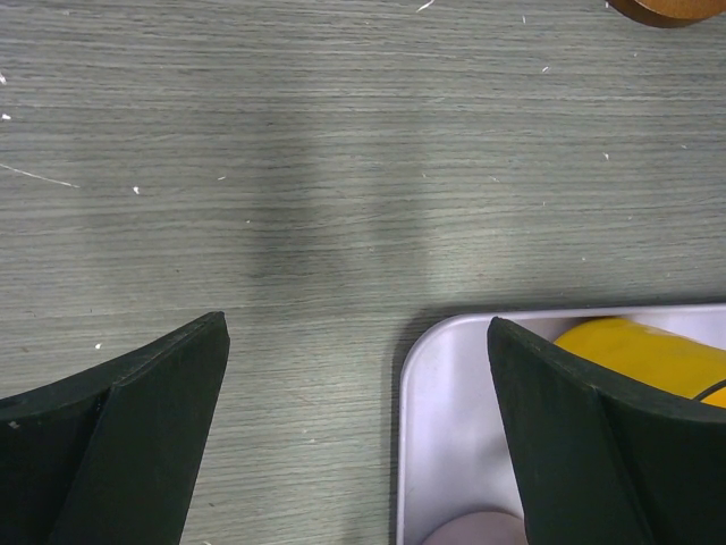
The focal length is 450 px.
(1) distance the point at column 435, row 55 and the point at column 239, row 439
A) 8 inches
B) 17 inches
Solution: A) 8 inches
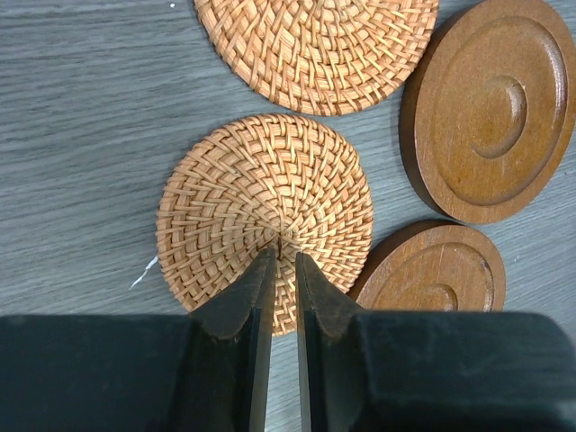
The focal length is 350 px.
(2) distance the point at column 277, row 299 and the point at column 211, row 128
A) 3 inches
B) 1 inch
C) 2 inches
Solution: A) 3 inches
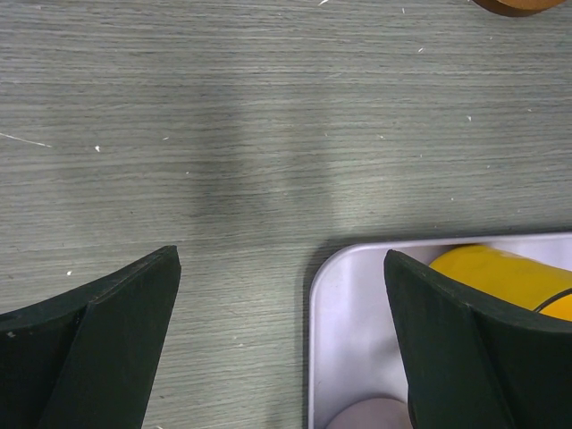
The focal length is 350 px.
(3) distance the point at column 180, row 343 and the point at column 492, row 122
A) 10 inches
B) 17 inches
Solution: A) 10 inches
